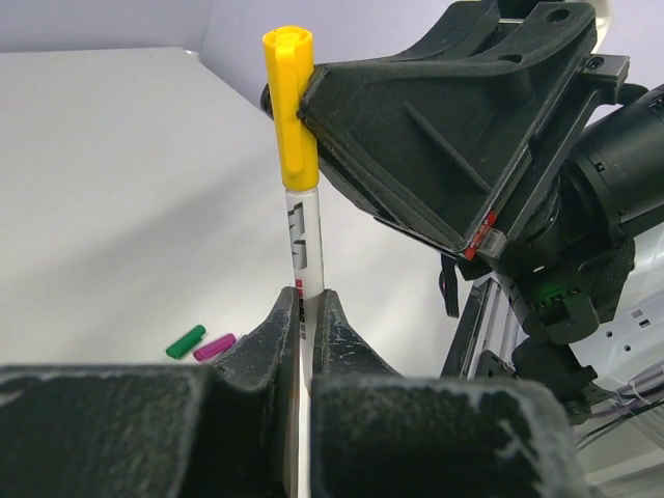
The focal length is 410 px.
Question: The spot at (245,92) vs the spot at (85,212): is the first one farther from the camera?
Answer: yep

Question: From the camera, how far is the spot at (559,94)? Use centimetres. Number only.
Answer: 14.8

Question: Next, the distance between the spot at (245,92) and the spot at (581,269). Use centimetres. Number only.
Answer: 71.1

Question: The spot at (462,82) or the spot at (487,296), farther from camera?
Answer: spot at (487,296)

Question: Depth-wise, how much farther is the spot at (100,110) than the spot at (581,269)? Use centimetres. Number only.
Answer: 29.1

